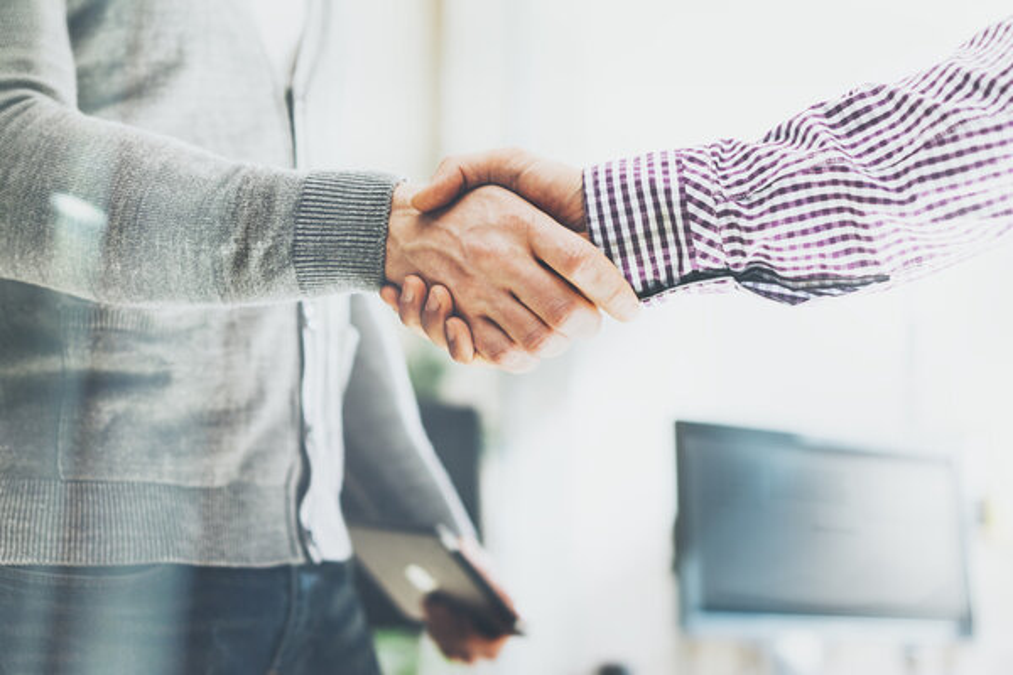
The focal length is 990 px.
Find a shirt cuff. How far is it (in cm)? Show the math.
Position in the image: (659, 218)
Edges: (613, 162), (706, 279)
Size in the image = √((706 − 613)² + (279 − 162)²) = 149 px
True size ≈ 11.0 cm
Depth = focal length × true size ÷ size in the image = 990 × 11.0 ÷ 149 = 73.1 cm
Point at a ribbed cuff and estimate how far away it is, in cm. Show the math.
Position in the image: (341, 232)
Edges: (325, 291), (358, 174)
Size in the image = √((358 − 325)² + (291 − 174)²) = 122 px
True size ≈ 8.5 cm
Depth = focal length × true size ÷ size in the image = 990 × 8.5 ÷ 122 = 69.0 cm
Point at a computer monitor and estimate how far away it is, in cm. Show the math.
Position in the image: (817, 537)
Edges: (679, 510), (966, 567)
Size in the image = √((966 − 679)² + (567 − 510)²) = 293 px
True size ≈ 40.2 cm
Depth = focal length × true size ÷ size in the image = 990 × 40.2 ÷ 293 = 135.8 cm
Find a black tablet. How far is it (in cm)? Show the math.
Position in the image: (431, 574)
Edges: (348, 530), (519, 620)
Size in the image = √((519 − 348)² + (620 − 530)²) = 193 px
True size ≈ 18.4 cm
Depth = focal length × true size ÷ size in the image = 990 × 18.4 ÷ 193 = 94.4 cm
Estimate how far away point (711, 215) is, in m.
0.725
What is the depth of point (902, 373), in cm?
159.0
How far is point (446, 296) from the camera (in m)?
0.742
